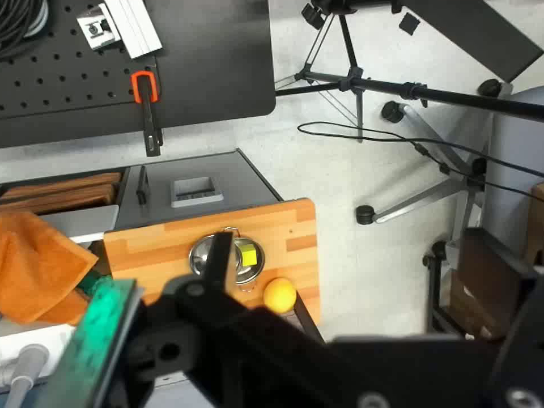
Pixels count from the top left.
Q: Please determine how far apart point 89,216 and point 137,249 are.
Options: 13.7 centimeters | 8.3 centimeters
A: 13.7 centimeters
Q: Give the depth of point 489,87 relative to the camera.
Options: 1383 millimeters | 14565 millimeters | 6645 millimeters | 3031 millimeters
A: 1383 millimeters
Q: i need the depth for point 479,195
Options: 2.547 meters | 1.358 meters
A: 1.358 meters
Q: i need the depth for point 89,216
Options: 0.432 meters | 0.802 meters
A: 0.802 meters
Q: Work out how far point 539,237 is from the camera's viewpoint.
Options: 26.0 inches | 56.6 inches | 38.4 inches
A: 38.4 inches
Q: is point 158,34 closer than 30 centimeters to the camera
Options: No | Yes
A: No
